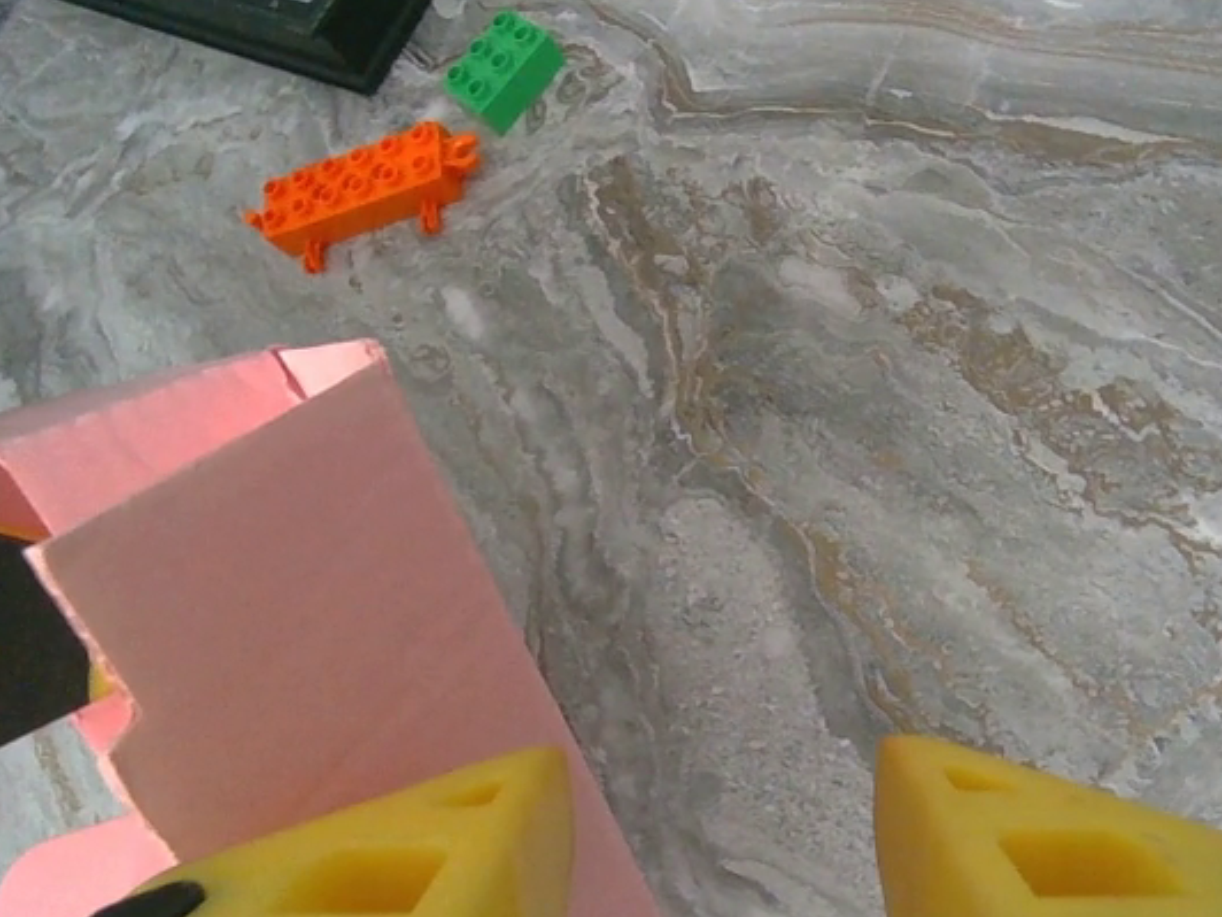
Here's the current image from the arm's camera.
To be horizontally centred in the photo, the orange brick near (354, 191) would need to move right.
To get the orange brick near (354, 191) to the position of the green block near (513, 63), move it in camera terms 7.2cm to the right, 5.8cm up and 0.1cm back.
